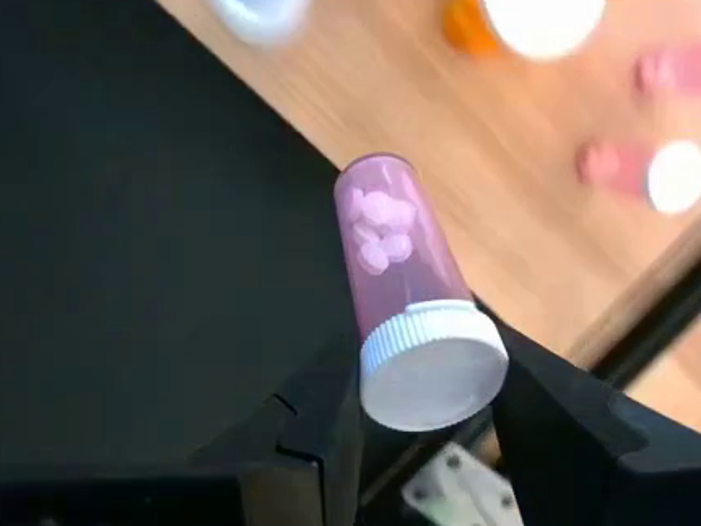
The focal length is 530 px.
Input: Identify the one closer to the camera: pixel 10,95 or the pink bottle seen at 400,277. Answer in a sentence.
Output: The pink bottle seen at 400,277 is in front.
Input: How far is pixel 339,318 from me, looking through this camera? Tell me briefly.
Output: 32.2 cm, roughly.
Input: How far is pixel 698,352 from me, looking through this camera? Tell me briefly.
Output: Somewhere near 36.1 cm.
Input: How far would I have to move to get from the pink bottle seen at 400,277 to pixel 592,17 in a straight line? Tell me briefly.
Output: Just about 14.3 cm.
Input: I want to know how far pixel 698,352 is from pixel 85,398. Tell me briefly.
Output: Looks like 40.7 cm.
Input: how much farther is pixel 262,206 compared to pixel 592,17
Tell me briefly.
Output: 11.7 cm more distance.
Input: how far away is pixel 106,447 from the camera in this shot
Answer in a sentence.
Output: It's 32.9 cm away.
